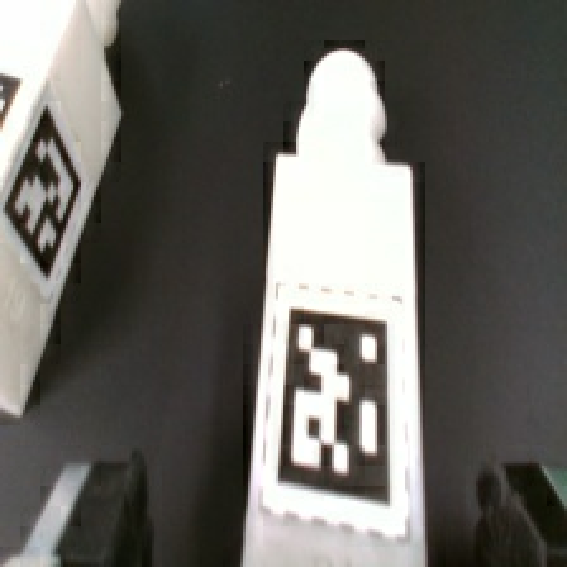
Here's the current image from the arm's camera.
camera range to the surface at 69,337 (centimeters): 12
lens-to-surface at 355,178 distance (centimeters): 9
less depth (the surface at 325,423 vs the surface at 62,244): surface at 325,423
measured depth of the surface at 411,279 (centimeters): 8
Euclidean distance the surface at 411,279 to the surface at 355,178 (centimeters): 2
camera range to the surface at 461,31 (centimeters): 14
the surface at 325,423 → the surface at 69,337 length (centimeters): 8
